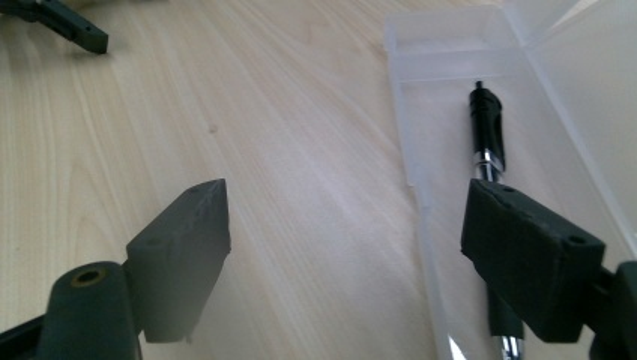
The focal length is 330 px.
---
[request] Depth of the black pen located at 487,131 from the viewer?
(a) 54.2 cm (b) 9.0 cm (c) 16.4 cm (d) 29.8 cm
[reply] c
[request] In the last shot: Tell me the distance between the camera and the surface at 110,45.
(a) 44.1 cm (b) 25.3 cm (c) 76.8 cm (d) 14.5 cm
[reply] b
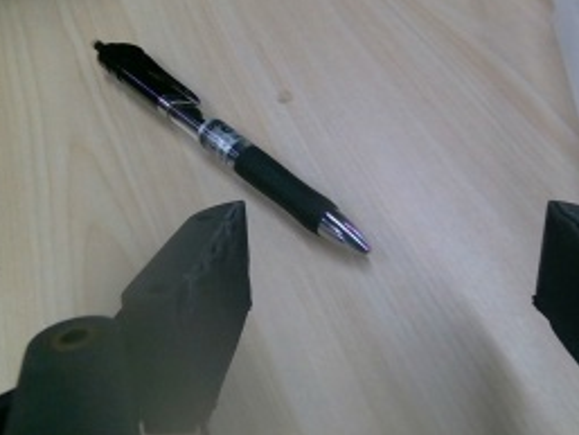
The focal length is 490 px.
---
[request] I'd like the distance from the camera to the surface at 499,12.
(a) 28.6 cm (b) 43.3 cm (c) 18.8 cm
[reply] c
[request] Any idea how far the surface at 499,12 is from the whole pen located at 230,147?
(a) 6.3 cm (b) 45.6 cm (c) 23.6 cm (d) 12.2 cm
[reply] d
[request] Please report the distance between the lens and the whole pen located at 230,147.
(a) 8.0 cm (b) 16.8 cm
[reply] b
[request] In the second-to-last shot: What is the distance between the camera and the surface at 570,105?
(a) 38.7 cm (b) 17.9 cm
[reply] b
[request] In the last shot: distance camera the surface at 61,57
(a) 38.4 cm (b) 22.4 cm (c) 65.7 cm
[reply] b
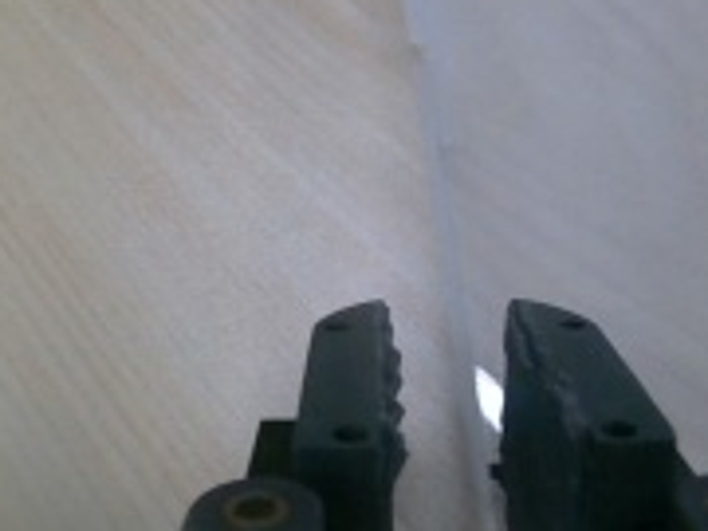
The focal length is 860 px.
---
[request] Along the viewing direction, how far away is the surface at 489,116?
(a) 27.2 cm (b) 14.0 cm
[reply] b
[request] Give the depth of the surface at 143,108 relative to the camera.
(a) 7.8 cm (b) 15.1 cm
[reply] b
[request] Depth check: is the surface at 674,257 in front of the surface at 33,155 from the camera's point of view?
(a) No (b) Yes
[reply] b
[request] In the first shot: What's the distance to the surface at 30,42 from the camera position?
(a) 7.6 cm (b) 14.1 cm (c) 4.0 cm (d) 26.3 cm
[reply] d
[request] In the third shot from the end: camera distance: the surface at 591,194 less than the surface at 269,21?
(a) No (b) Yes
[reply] b
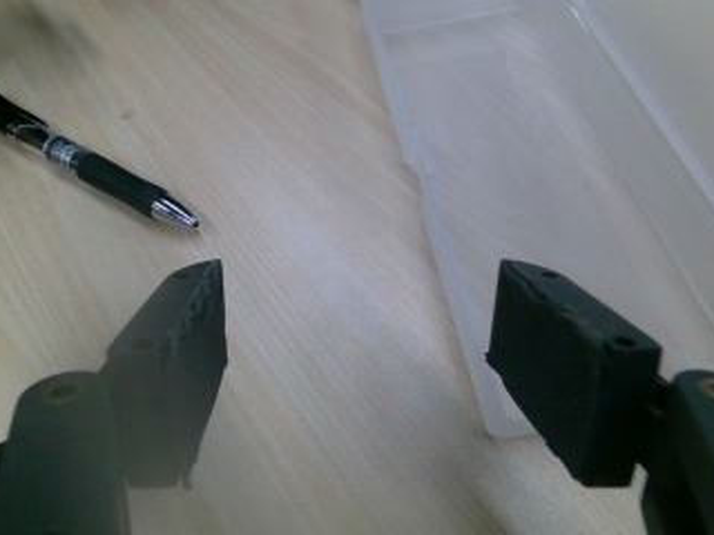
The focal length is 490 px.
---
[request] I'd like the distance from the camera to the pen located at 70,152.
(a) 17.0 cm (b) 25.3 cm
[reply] a
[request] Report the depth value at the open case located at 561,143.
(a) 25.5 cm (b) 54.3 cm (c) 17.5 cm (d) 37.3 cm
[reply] c
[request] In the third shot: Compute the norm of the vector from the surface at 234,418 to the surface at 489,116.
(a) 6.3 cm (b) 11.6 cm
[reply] a
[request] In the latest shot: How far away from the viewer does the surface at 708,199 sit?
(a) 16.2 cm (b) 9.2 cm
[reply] a
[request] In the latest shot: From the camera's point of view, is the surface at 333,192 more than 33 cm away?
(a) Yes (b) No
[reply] b
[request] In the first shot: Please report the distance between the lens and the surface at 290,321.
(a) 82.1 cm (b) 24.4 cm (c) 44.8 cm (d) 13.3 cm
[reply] d
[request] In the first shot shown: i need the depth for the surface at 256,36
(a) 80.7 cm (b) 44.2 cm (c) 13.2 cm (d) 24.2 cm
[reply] d
